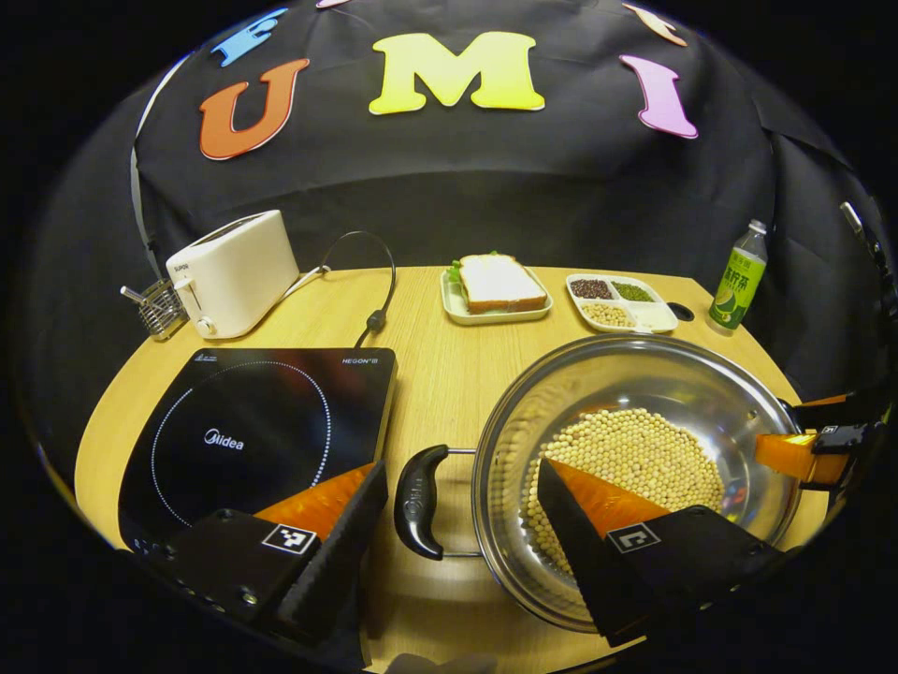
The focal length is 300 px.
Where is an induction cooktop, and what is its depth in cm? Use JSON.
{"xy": [269, 417], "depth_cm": 19.5}
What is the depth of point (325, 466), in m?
0.168
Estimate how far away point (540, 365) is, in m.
0.200
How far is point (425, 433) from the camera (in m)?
0.243
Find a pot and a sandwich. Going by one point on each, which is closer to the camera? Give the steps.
Pot: at (610, 371), depth ≈ 23.0 cm
Sandwich: at (498, 284), depth ≈ 38.2 cm
Comparison: 23.0 < 38.2
Answer: pot
